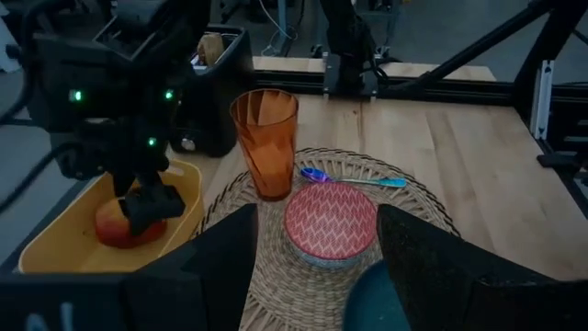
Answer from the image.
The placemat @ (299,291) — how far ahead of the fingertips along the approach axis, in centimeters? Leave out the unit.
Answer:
20.4
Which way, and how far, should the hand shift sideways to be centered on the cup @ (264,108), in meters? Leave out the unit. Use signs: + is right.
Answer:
-0.058
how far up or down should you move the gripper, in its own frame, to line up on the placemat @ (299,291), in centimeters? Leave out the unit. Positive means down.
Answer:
21.9
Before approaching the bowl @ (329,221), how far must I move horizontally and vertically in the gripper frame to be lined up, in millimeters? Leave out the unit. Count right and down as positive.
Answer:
[32, 139]
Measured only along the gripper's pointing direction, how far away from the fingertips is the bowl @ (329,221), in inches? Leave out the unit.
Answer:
9.5
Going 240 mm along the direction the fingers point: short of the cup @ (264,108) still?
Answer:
Yep.
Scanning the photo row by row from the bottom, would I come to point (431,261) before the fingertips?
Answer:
Yep.
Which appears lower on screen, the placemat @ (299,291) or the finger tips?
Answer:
The placemat @ (299,291).
